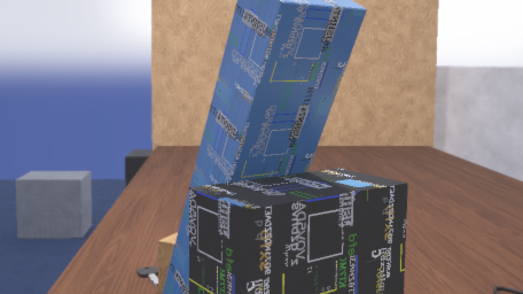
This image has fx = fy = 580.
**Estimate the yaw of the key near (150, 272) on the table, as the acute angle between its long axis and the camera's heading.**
25°

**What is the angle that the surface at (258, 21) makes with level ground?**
90°

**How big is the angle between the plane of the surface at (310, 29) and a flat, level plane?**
64°

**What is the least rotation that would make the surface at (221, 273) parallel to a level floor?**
90°

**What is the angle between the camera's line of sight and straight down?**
82°

